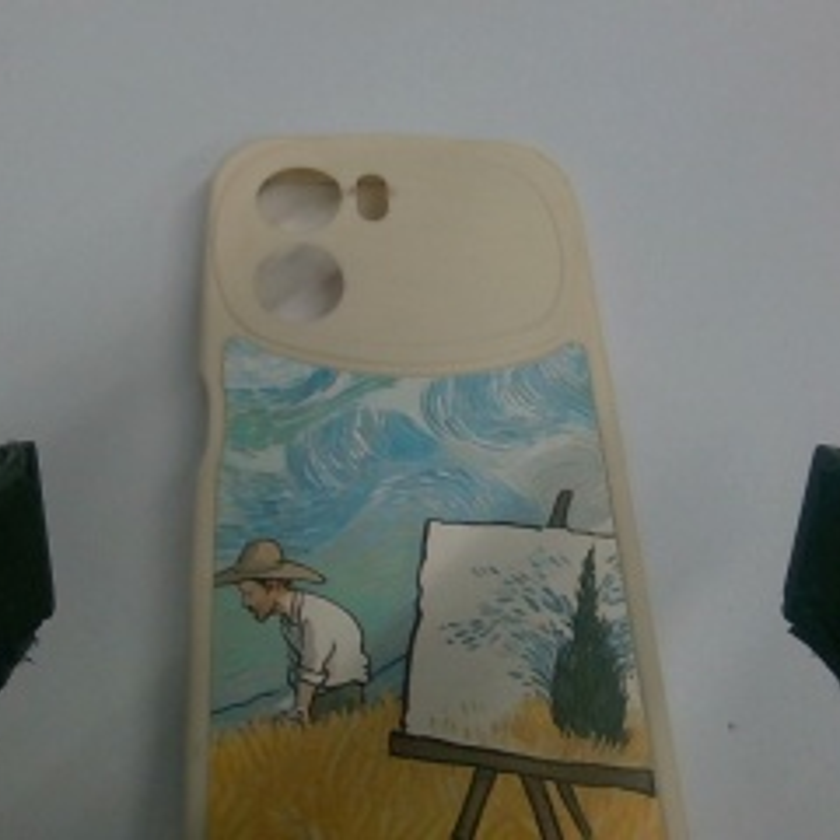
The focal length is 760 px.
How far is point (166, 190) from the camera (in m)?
0.177
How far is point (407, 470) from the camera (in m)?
0.143
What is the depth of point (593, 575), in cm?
13.8
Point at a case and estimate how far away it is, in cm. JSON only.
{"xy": [404, 509], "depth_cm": 14.0}
